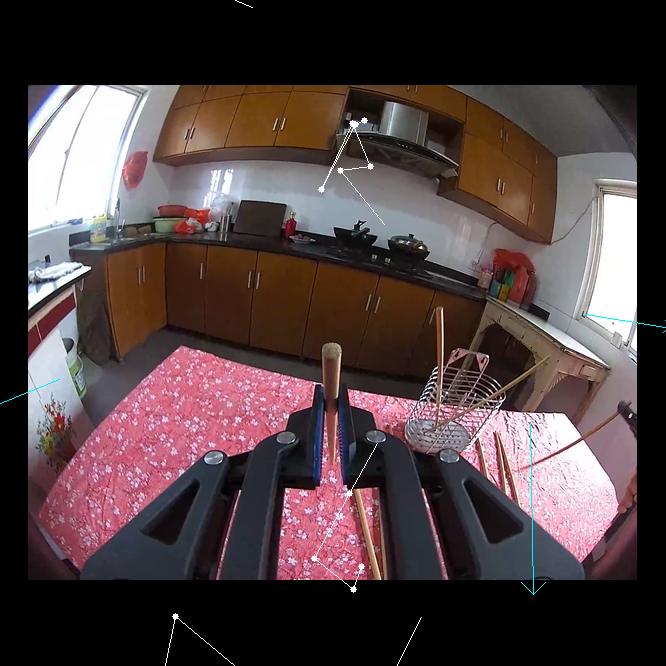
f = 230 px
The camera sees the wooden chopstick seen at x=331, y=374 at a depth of 0.1 m.
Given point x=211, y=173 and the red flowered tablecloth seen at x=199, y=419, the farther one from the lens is point x=211, y=173.
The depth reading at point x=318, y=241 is 1.8 m.
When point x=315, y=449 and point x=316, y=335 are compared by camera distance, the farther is point x=316, y=335.
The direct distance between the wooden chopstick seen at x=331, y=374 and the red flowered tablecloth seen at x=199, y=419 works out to 0.3 m.
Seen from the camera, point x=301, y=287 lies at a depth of 1.4 m.
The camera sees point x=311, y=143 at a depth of 1.2 m.
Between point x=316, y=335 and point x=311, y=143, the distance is 1.3 m.
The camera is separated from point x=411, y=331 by 1.5 m.
